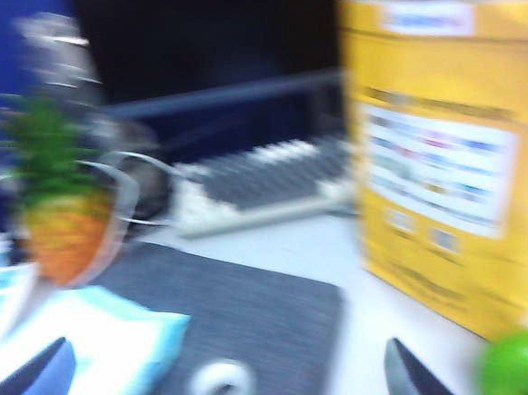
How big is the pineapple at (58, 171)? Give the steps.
True size ≈ 19.7 cm
Endpoints: (46, 97), (77, 276)
Size in pixels = sqrt((77 - 46)^2 + (276 - 97)^2) = 182 px
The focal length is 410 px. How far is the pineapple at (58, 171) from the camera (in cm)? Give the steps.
Distance from the camera = focal length * true size / size in pixels = 410 * 19.7 / 182 = 44.4 cm
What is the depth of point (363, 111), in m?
0.35
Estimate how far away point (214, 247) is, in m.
0.53
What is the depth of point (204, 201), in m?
0.55
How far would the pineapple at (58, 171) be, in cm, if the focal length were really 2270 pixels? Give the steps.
Distance from the camera = focal length * true size / size in pixels = 2270 * 19.7 / 182 = 245.7 cm
